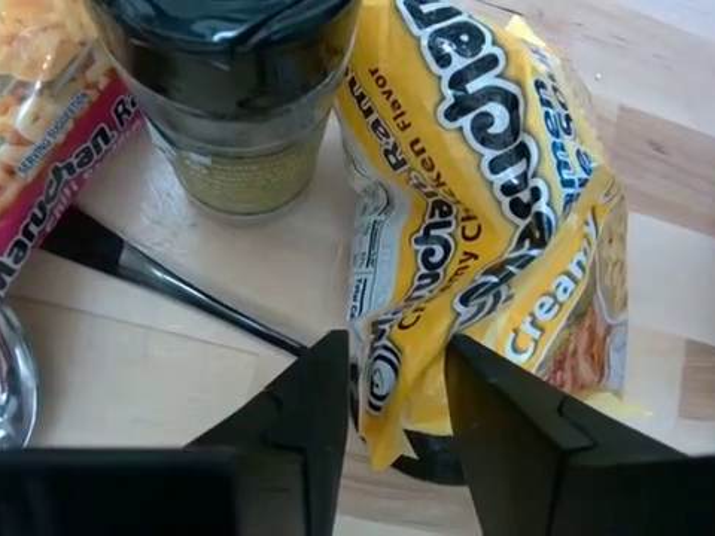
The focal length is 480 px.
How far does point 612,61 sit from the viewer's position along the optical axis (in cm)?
20.1

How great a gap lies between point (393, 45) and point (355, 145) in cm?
2.5

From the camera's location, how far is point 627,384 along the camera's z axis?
181 mm

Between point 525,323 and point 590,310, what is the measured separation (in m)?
0.03

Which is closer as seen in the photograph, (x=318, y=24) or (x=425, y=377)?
(x=318, y=24)

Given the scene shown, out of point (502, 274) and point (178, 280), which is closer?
point (502, 274)

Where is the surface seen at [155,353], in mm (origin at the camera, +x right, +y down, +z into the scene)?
(-64, 27, 152)

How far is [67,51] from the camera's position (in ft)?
0.39

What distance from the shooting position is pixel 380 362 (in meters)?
0.10

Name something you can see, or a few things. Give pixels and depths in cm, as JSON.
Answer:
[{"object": "black lid", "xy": [228, 90], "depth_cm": 7.5}, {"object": "yellow Maruchan ramen packet", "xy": [475, 194], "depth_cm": 10.5}]

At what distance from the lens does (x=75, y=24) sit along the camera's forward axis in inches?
4.67

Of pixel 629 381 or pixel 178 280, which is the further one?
pixel 629 381

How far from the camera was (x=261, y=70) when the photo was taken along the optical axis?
0.238 ft

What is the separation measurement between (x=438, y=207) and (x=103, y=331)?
0.362ft

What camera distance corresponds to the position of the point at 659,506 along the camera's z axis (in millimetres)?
42

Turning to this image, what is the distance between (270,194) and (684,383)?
6.78 inches

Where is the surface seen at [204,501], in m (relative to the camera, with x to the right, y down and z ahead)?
(-0.011, 0.017, 0.034)

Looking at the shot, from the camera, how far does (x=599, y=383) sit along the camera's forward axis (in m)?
0.14
